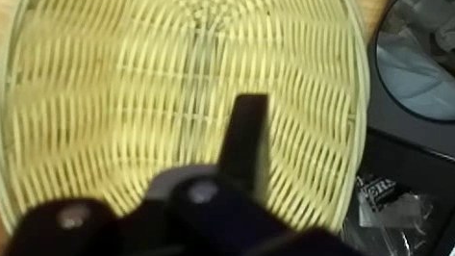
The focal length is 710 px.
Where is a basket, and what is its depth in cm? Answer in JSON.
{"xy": [189, 9], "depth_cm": 35.2}
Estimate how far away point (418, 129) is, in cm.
88.8
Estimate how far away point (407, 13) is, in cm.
84.6
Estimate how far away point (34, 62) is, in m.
0.323
